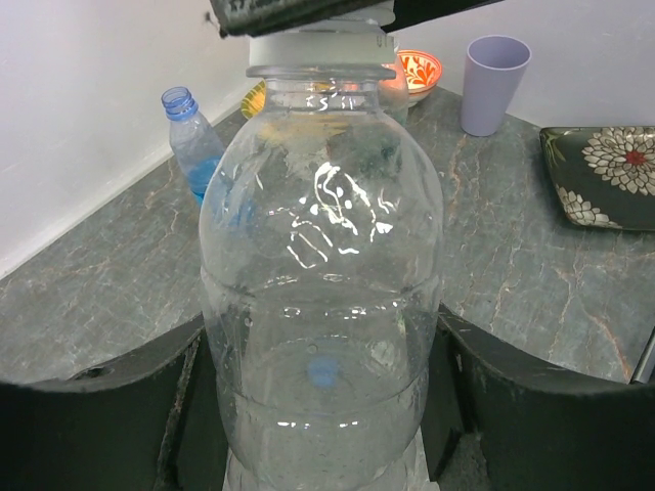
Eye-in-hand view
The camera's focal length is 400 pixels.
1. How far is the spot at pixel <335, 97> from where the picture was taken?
Roughly 3 inches
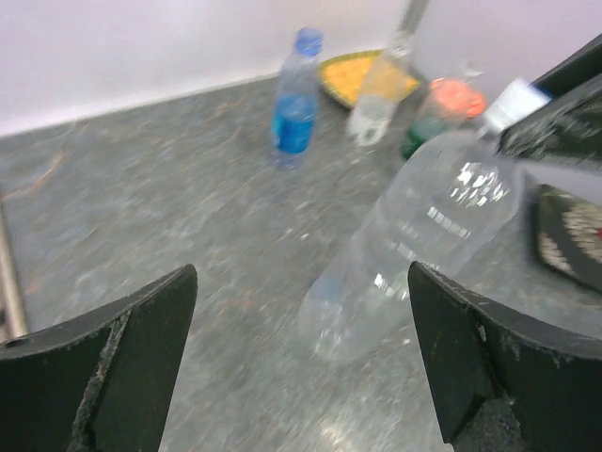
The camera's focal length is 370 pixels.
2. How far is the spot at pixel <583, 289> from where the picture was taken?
Roughly 23 inches
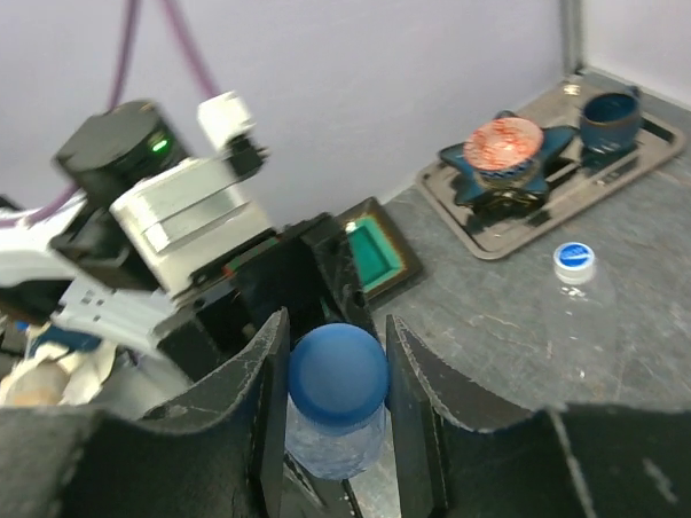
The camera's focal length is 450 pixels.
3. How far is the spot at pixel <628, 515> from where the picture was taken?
Roughly 1 inch
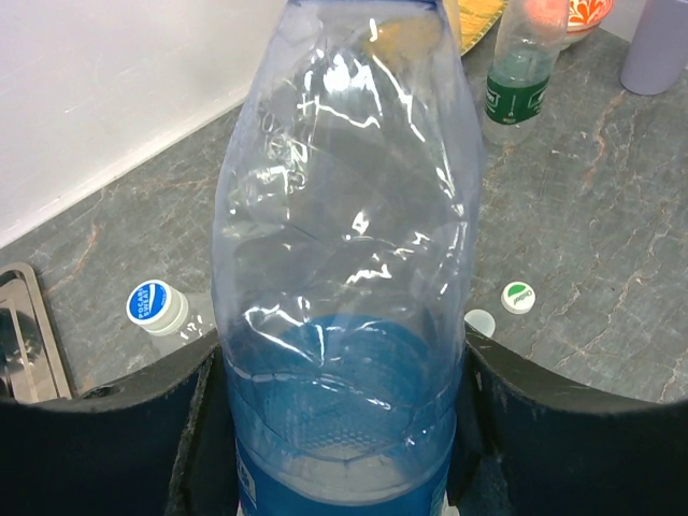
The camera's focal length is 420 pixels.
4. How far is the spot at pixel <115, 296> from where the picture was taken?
Roughly 20 inches
